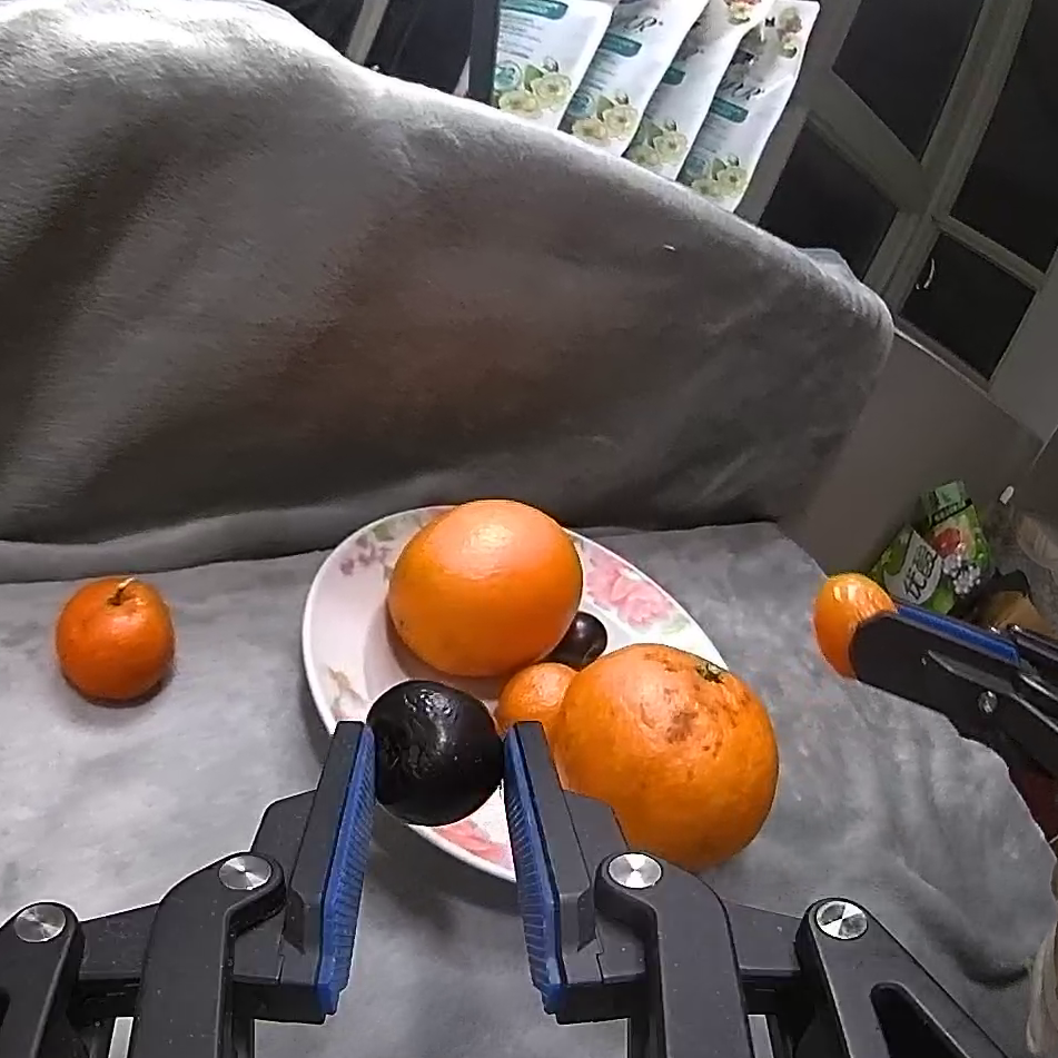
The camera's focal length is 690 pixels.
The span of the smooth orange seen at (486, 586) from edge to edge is 2.8 inches.
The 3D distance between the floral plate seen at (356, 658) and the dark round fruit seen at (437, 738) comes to 4.8 inches.
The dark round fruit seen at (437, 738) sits 4.6 inches from the camera.
